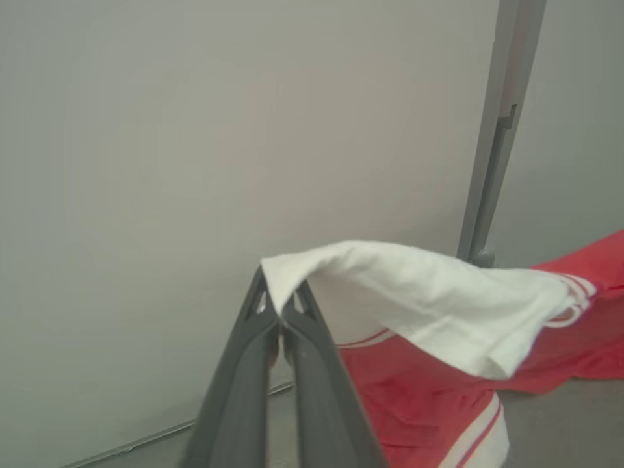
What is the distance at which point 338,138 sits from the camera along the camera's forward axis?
14.08 inches

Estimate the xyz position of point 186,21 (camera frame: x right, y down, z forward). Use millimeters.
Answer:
(-102, -175, 250)

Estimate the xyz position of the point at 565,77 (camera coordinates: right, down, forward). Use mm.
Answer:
(319, -198, 411)

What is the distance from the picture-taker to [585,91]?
0.434 metres

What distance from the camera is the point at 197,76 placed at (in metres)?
0.276

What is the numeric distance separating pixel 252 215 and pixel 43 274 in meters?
0.242

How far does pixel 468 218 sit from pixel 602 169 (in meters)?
0.248

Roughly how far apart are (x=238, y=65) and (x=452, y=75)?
0.235 metres

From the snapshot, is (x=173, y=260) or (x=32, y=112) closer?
(x=32, y=112)

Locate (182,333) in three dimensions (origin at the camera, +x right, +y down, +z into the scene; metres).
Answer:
(-0.184, 0.142, 0.449)

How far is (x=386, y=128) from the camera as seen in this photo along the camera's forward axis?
14.58 inches

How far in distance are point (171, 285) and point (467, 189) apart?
1.385 feet

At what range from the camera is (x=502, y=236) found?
570mm

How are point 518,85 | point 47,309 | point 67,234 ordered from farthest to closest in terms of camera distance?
1. point 518,85
2. point 47,309
3. point 67,234

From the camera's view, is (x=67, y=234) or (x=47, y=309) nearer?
(x=67, y=234)

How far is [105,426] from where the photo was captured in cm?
50.1

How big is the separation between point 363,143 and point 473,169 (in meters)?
0.181

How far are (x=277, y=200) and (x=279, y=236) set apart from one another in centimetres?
5.2

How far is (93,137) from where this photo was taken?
27.4 centimetres

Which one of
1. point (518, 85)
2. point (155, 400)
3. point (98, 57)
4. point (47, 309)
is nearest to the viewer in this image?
point (98, 57)

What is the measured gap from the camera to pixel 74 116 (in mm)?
259

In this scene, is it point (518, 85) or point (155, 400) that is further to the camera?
point (155, 400)

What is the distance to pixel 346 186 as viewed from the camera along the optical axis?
0.399m
